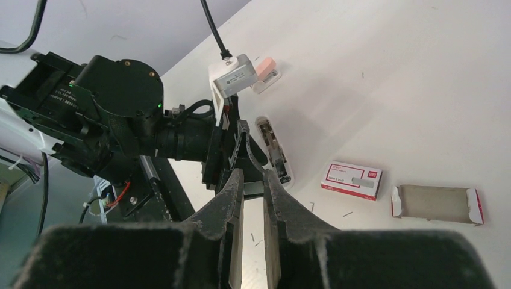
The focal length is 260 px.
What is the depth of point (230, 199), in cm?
9.8
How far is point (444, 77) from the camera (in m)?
0.354
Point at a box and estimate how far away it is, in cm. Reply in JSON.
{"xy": [348, 179], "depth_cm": 32.0}
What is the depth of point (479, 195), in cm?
26.8
